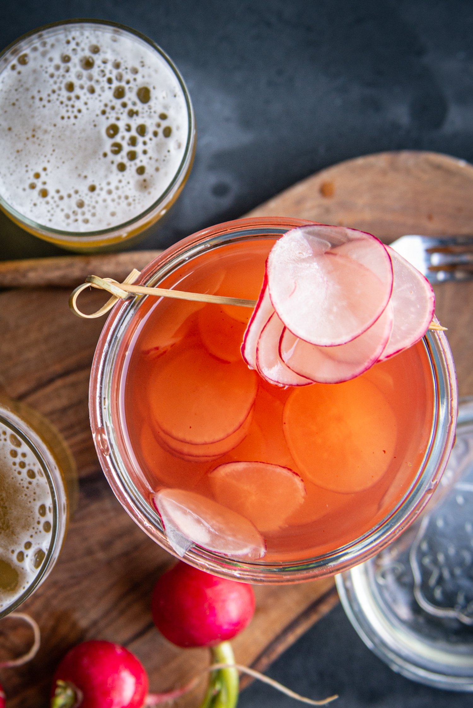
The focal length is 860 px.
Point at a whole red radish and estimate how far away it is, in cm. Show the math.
Pixel: (200, 607)
Edges: (151, 601), (253, 612)
Size in the image = sqrt((253 - 151)**2 + (612 - 601)**2) = 103 px
Actual size ~ 3.6 cm
Depth = focal length * actual size / size in the image = 860 * 3.6 / 103 = 30.1 cm
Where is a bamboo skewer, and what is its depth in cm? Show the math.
Pixel: (160, 291)
Edges: (74, 291), (446, 328)
Size in the image = sqrt((446 - 74)**2 + (328 - 291)**2) = 374 px
Actual size ~ 9.7 cm
Depth = focal length * actual size / size in the image = 860 * 9.7 / 374 = 22.3 cm
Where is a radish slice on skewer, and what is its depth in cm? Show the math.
Pixel: (328, 284)
Edges: (266, 264), (387, 302)
Size in the image = sqrt((387 - 266)**2 + (302 - 264)**2) = 127 px
Actual size ~ 3.2 cm
Depth = focal length * actual size / size in the image = 860 * 3.2 / 127 = 21.7 cm
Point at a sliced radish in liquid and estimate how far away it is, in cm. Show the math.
Pixel: (206, 526)
Edges: (152, 500), (265, 551)
Size in the image = sqrt((265 - 152)**2 + (551 - 500)**2) = 124 px
Actual size ~ 3.6 cm
Depth = focal length * actual size / size in the image = 860 * 3.6 / 124 = 25.0 cm
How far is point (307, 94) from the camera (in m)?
0.374
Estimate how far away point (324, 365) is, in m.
0.222
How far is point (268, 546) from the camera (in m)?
0.255
